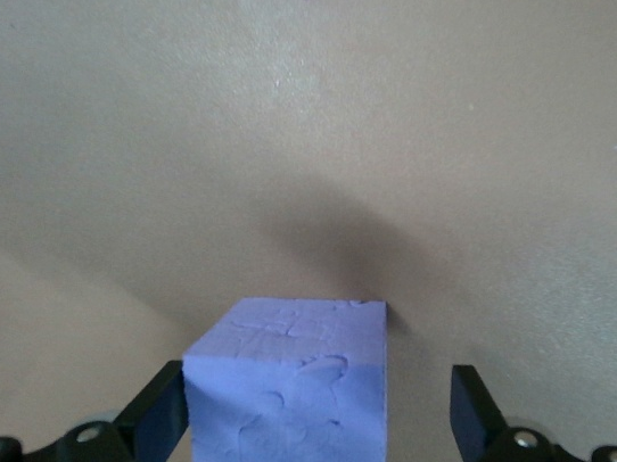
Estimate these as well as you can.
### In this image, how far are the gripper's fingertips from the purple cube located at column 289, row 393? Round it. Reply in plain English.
The purple cube located at column 289, row 393 lies roughly 0.03 m from the fingertips.

